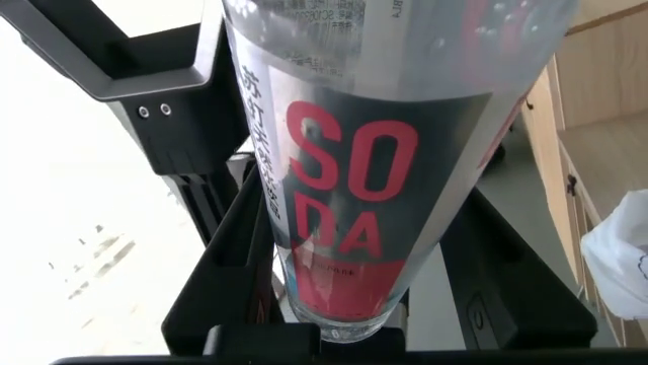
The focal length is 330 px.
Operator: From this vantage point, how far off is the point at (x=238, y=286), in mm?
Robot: 73 mm
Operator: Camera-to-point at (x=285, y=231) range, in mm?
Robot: 86 mm
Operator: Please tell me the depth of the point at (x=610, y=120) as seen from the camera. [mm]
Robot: 842 mm
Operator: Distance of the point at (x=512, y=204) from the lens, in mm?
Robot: 1853 mm
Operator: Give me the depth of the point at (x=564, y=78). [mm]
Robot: 839 mm
